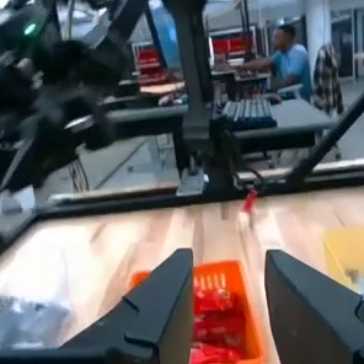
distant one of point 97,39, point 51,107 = point 97,39
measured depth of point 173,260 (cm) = 9.6
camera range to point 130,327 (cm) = 6.3
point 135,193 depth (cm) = 83.2
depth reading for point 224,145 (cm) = 72.8
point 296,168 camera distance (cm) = 74.3
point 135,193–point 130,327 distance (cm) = 77.3
